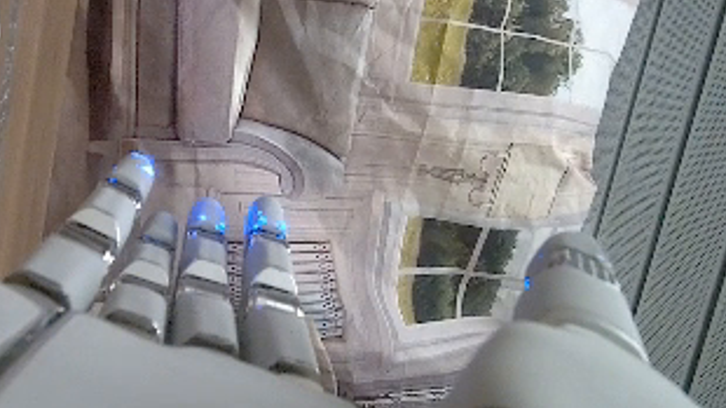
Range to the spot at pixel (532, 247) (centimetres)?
The spot at pixel (532, 247) sits about 88.2 cm away.
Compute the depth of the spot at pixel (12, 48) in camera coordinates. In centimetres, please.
About 38.5 cm.
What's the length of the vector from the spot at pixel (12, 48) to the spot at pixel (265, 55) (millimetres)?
Around 356 mm.
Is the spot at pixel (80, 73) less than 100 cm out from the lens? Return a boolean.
True
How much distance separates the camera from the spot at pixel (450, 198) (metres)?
It's 0.812 m away.
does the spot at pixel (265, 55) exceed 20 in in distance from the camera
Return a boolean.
True
